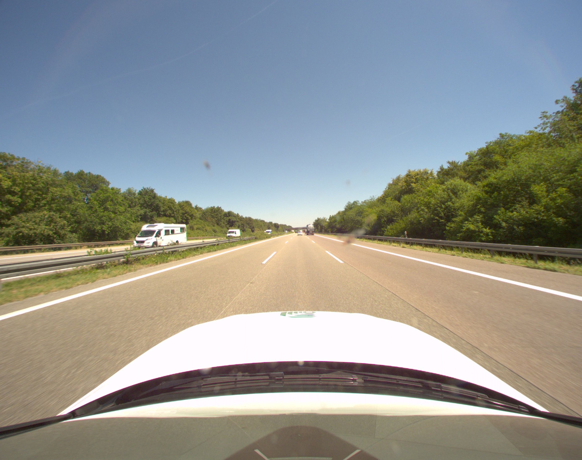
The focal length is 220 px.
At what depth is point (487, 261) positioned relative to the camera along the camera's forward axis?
9773 mm

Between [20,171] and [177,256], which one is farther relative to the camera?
[20,171]

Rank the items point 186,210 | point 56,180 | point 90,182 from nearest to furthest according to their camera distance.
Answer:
1. point 56,180
2. point 90,182
3. point 186,210

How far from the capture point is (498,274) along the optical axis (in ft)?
23.3

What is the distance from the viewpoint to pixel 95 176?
46.5 metres

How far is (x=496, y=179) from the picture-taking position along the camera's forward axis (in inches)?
660

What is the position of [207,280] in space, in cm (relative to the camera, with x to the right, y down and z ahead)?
(-276, 160, 684)

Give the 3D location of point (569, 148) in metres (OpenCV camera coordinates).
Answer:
(16.58, -4.76, 13.14)

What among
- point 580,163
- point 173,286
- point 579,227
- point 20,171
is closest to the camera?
point 173,286

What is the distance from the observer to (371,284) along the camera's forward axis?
608cm

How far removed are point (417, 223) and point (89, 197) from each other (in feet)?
195

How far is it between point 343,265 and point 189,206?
78799 mm

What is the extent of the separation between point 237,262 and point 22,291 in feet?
22.1

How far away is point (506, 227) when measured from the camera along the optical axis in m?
15.0

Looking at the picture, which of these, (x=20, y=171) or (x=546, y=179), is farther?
(x=20, y=171)

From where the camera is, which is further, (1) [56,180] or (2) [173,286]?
(1) [56,180]

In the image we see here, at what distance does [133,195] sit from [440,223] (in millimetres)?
61652

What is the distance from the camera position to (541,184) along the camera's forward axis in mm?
14664

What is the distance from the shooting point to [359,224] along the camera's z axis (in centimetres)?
5288

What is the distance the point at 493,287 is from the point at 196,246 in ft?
56.2

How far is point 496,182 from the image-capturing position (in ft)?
54.7

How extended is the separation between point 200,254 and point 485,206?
22.0m

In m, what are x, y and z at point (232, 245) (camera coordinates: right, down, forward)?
(-6.68, 1.73, 23.28)
